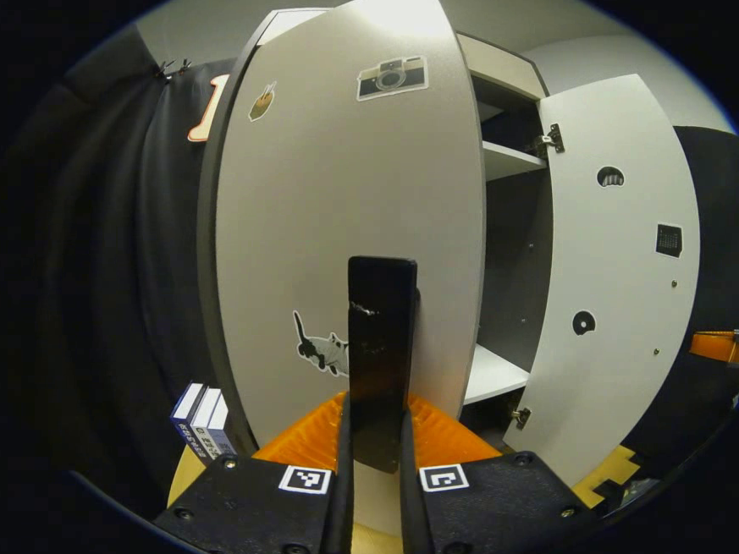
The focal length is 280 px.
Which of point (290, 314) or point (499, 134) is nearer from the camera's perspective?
point (290, 314)

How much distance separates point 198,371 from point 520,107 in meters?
0.479

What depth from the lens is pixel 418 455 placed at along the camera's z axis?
0.075 meters

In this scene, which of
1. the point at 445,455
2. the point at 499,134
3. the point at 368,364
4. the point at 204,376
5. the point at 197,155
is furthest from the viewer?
the point at 204,376

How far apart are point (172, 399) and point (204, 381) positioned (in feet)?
0.221

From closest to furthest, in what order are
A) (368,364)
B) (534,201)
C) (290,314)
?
(368,364) → (290,314) → (534,201)

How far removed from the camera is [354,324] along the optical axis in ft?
0.329

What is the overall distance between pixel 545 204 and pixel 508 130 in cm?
9.1

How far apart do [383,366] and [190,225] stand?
11.22 inches

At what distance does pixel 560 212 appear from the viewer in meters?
0.144

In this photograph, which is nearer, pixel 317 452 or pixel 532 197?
pixel 317 452

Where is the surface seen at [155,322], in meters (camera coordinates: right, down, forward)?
(-0.264, 0.064, 0.252)

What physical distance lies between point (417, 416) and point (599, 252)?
14.2 centimetres

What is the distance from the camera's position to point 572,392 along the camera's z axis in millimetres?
123

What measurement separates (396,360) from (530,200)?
0.564 ft

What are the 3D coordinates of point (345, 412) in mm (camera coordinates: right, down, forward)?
(-11, 68, 105)

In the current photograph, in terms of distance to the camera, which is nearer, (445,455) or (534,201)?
(445,455)

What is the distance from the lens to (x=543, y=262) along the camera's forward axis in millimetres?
165

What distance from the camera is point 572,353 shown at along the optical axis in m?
0.130

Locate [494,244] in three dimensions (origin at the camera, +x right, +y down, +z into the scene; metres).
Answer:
(0.114, -0.033, 0.226)

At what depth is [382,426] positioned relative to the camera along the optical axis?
4.05 inches

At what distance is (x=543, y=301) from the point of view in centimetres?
16.5

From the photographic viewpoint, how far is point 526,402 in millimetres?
165
